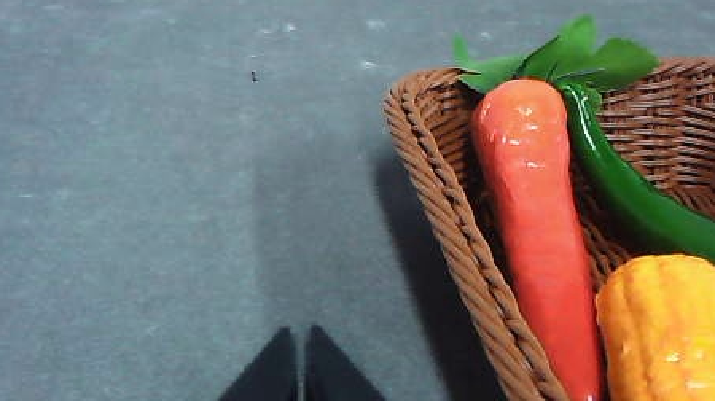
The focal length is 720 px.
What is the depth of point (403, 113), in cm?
30.4
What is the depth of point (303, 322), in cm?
29.2
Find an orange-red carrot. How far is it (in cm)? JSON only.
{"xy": [521, 140], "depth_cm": 29.0}
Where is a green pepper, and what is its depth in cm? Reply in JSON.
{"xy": [652, 218], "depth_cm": 29.4}
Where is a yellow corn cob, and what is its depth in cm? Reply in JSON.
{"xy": [701, 395], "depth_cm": 19.2}
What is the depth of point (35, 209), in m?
0.35
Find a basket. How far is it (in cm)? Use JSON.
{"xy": [709, 124], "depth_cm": 34.8}
